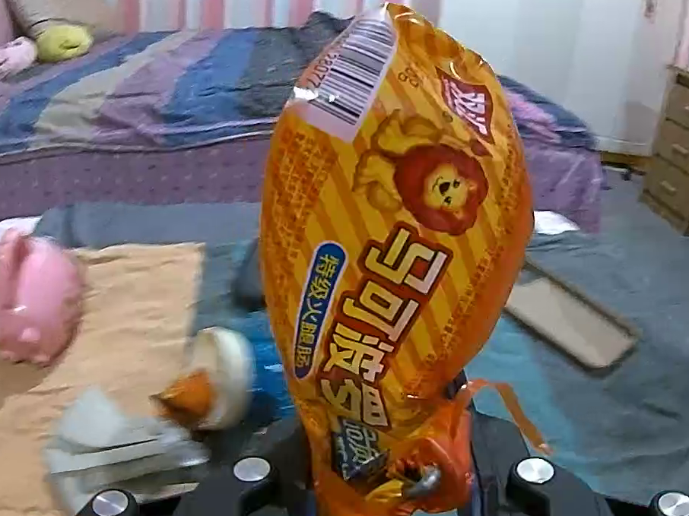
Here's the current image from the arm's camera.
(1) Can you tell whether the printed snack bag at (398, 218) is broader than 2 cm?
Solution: yes
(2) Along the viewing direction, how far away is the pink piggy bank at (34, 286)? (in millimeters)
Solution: It's roughly 246 mm from the lens.
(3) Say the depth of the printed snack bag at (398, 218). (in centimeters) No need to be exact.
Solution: I'd estimate 8 cm.
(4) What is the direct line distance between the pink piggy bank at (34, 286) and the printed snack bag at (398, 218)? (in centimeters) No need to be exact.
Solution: roughly 29 cm
